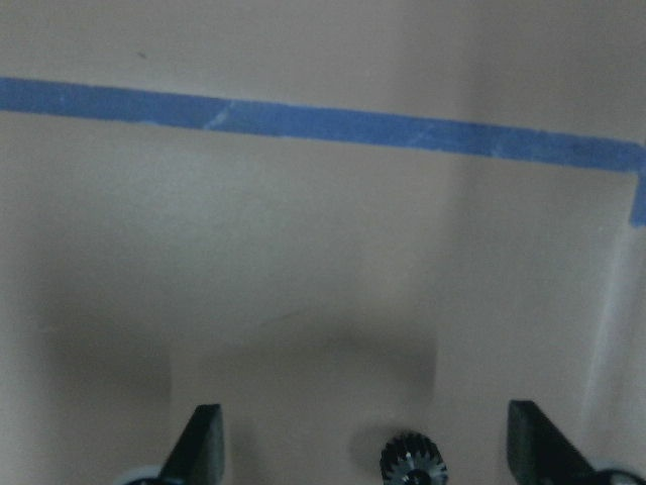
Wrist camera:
**Now find how far the spot at x=264, y=99 is from the spot at x=496, y=255. (in centimetres)**
approx. 9.0 cm

**Depth estimate for the spot at x=496, y=255, please. (in centimetres)**
approx. 15.5 cm

**From where this photo was taken, how far away is the spot at x=132, y=295, in centimetres?**
approx. 15.5 cm

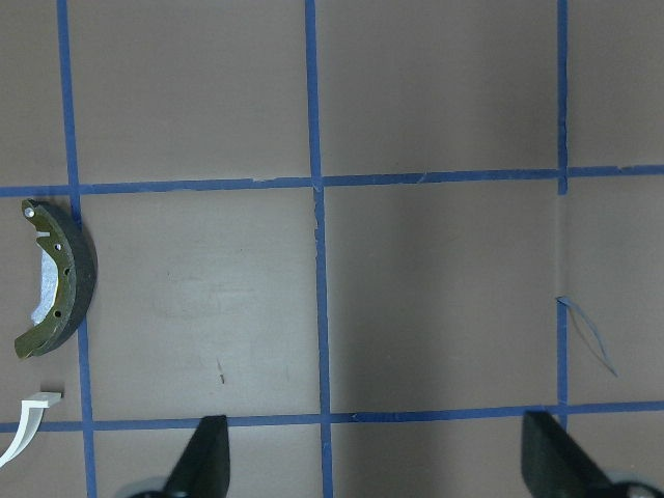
**Now find how far the spot at x=142, y=368 is from the spot at x=188, y=328. (in centimetres)**
approx. 6.3 cm

**Depth estimate for the spot at x=15, y=58, please. (in centimetres)**
approx. 46.6 cm

**From where this photo was taken, how far away is the spot at x=142, y=368, in centimetres?**
approx. 48.7 cm

